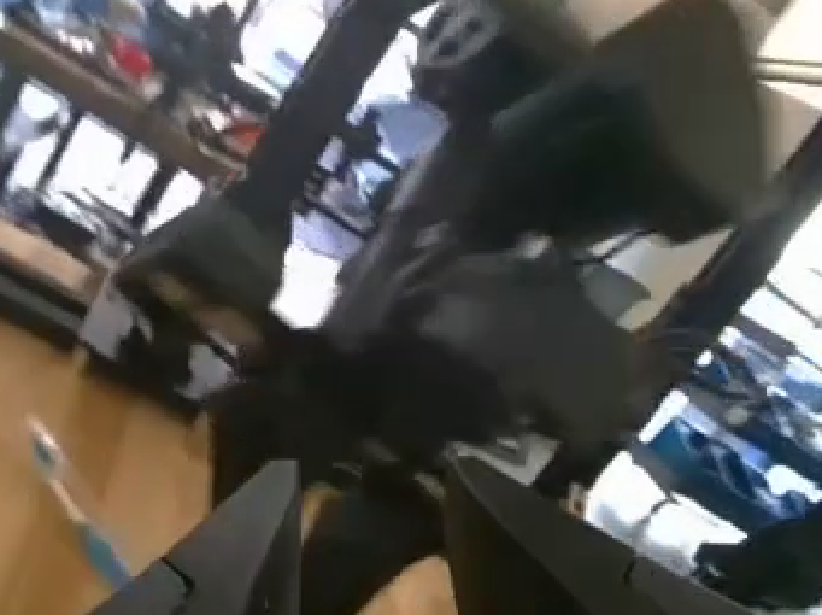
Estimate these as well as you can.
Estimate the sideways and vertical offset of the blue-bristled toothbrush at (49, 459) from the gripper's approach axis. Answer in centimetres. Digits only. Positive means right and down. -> (-16.3, 16.4)
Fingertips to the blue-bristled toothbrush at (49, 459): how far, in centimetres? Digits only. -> 38.5
